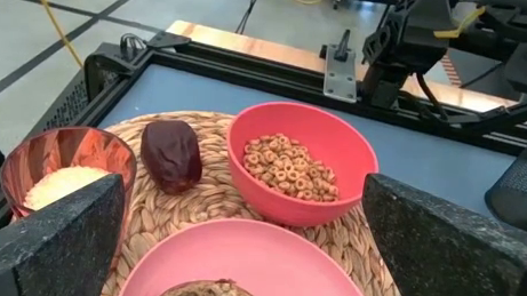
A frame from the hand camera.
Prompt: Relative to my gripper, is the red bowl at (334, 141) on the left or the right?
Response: Right.

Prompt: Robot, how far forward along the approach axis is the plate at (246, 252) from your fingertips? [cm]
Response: Approx. 18.1 centimeters.

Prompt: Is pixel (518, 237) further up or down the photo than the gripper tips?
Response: Down.

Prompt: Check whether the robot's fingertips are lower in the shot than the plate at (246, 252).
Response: No.

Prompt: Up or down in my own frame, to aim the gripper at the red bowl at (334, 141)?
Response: Down.

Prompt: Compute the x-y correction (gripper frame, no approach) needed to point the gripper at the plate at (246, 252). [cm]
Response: 1.8 centimeters right, 16.1 centimeters down.

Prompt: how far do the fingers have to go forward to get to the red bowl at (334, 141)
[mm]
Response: Approx. 286 millimeters.

